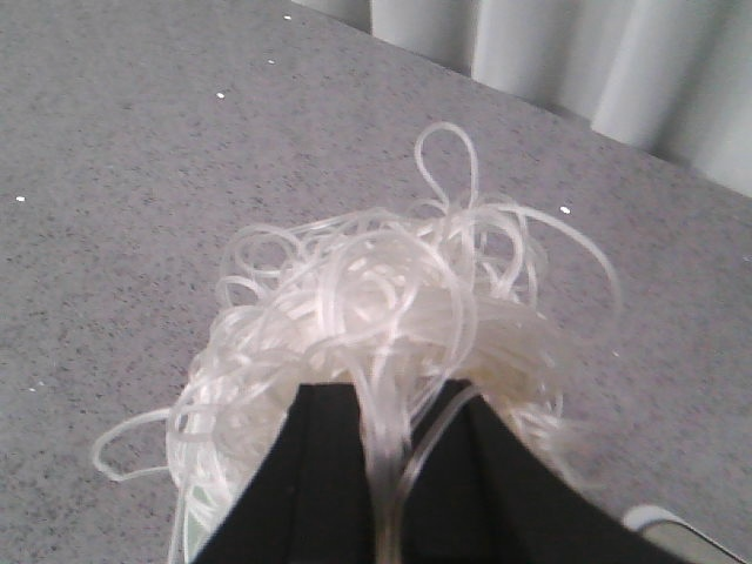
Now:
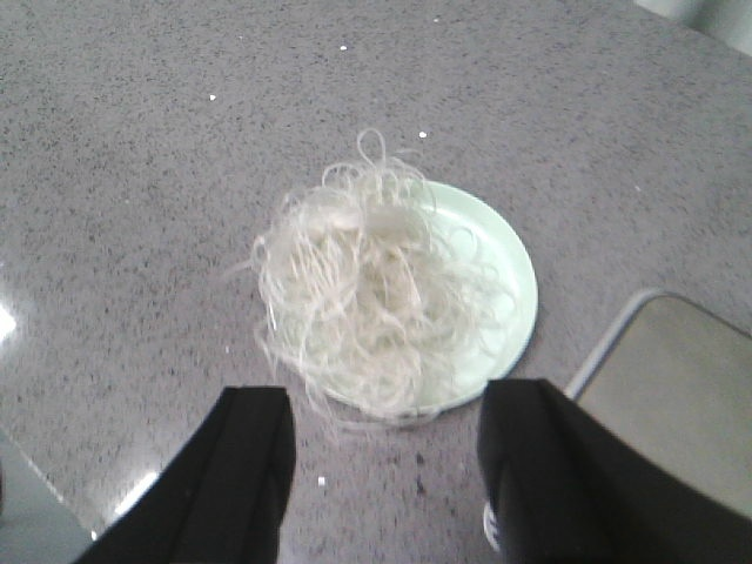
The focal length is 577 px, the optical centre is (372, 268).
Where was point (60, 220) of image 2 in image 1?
out of view
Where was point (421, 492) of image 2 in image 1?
out of view
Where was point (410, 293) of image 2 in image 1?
hidden
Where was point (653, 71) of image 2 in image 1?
[622, 208]
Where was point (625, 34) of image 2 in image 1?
[589, 167]
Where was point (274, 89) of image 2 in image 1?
[207, 243]
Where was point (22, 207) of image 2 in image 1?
out of view
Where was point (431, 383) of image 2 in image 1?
out of view
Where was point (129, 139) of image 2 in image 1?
[38, 309]
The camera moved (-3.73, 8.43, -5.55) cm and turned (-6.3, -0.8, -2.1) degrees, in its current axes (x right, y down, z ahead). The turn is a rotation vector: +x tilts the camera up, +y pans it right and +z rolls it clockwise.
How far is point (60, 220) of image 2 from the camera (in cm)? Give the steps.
Same point in image 1: out of view, so can't triangulate
Depth ≈ 45.9 cm
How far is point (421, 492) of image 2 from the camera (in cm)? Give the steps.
Same point in image 1: out of view, so can't triangulate
Depth ≈ 35.3 cm
